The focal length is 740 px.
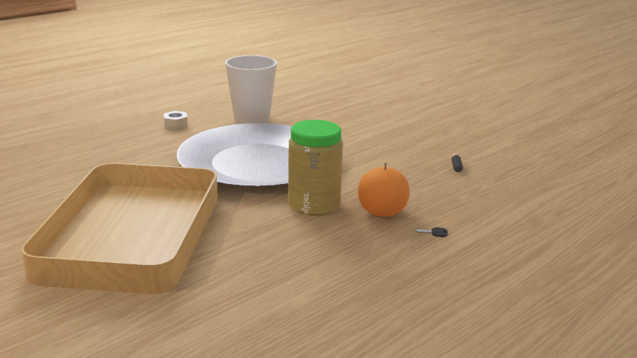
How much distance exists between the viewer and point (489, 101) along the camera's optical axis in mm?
1436

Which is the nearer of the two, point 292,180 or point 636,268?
point 636,268

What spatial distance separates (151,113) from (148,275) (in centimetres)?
58.9

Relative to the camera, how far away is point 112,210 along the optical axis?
97.7cm

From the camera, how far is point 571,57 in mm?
1748

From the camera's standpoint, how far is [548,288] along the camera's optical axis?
838mm

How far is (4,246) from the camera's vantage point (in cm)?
89.1

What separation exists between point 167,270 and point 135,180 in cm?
27.3

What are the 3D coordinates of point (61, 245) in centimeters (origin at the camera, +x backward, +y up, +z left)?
(-89.2, -8.0, 31.1)

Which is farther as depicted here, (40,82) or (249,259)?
(40,82)

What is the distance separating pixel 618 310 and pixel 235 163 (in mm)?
583

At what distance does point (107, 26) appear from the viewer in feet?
6.285

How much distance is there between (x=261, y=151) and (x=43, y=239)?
1.306 ft

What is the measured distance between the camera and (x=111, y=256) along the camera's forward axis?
871mm

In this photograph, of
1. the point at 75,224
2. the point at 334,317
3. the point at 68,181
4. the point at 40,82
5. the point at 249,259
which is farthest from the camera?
the point at 40,82

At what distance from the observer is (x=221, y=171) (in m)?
1.097

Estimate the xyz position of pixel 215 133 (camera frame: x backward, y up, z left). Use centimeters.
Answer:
(-120.2, 7.5, 16.8)
